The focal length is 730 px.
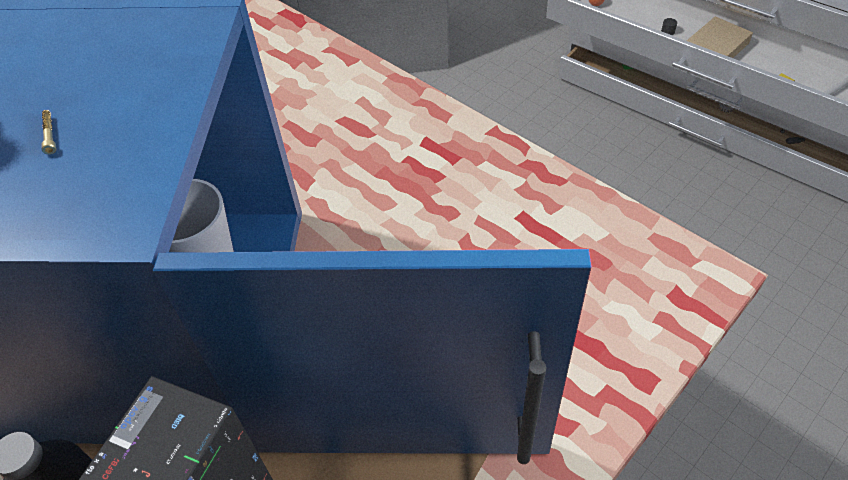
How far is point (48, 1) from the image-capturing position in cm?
63.8

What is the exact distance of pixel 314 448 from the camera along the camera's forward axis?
66.5 centimetres

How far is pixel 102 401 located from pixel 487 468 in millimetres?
338

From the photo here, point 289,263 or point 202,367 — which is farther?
point 202,367

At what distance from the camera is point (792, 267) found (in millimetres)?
1549

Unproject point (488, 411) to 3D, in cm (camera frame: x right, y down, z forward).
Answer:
(5.2, 13.9, 59.6)

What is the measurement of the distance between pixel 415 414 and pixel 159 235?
25.7 cm

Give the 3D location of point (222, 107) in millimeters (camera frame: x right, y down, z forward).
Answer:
(-195, -128, 712)

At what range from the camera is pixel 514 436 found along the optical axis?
0.63 m

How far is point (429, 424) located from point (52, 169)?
1.149 ft

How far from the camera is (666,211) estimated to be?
1660 mm

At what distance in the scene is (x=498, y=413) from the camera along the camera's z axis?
0.60 meters

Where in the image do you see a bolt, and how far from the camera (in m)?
(47, 134), 0.521 m

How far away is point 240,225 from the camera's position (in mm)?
828

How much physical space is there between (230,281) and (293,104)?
56.3 cm

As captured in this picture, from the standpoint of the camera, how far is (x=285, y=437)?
0.65 m

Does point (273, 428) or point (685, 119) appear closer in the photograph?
point (273, 428)

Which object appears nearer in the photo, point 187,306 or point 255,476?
point 187,306
